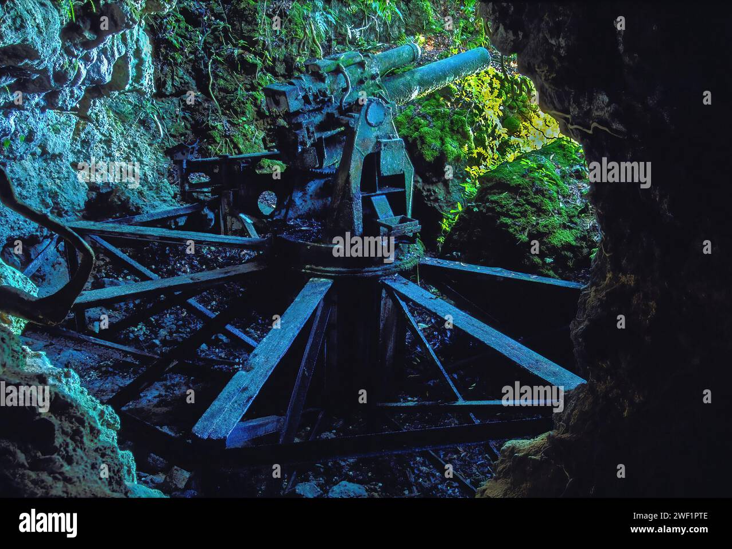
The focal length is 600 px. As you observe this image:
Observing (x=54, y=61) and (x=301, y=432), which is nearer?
(x=54, y=61)

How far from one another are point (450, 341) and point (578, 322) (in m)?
2.92

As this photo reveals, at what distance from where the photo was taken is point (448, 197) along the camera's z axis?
7035mm

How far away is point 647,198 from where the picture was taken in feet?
5.02

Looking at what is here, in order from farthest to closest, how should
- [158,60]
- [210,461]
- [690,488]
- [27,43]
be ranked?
1. [158,60]
2. [27,43]
3. [210,461]
4. [690,488]

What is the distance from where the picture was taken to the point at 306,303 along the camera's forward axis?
11.0 ft

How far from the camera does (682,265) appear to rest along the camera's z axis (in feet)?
4.75

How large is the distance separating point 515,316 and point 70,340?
3044 millimetres

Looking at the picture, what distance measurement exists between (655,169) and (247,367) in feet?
6.21

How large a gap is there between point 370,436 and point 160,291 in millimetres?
1768

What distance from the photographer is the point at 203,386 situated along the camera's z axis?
174 inches

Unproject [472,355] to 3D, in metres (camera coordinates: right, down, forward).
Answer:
(0.83, 0.63, 4.69)

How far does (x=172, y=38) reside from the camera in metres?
6.16

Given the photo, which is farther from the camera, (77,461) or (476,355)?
(476,355)

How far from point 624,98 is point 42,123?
166 inches

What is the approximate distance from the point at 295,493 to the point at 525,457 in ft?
5.58

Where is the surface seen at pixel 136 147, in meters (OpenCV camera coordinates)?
(-2.25, -1.25, 5.86)

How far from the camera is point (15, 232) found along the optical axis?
466 cm

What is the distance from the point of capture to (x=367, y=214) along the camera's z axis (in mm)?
3893

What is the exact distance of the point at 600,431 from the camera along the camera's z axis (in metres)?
1.71

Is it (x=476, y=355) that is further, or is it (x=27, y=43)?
(x=476, y=355)

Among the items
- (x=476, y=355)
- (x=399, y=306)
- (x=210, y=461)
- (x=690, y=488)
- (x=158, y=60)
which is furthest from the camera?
(x=158, y=60)

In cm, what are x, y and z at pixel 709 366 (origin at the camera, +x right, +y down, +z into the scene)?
(79, 21, 138)
